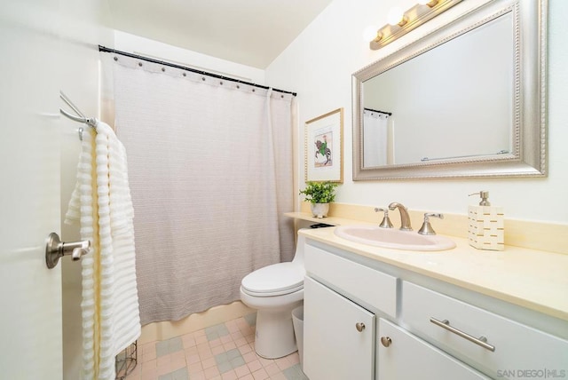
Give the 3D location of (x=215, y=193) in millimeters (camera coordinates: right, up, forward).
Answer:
(-539, -31, 1666)

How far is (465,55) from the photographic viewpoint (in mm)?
916

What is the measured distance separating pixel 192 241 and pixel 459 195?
64.1 inches

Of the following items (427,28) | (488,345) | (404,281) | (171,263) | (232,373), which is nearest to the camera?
(488,345)

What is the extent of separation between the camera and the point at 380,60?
4.04 ft

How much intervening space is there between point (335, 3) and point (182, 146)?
1.51 metres

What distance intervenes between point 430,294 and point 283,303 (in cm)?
86

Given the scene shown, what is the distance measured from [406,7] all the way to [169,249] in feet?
6.64

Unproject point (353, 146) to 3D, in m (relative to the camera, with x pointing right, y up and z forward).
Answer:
(0.47, 0.29, 1.43)

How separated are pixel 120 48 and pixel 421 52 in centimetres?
229

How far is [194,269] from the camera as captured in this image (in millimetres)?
1589

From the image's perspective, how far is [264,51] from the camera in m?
2.10

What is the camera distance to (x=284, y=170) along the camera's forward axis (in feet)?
6.51

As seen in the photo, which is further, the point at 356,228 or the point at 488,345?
the point at 356,228

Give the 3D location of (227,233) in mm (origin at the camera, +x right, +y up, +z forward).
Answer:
(-453, -346, 1708)

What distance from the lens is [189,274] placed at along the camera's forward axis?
157cm

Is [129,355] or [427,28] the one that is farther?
[129,355]

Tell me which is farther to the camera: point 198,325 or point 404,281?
point 198,325

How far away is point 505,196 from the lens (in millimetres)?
817

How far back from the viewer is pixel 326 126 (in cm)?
165

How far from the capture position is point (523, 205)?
78 cm

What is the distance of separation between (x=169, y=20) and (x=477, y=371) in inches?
101

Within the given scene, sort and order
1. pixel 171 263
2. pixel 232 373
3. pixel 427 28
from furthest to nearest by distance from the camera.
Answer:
pixel 171 263, pixel 232 373, pixel 427 28
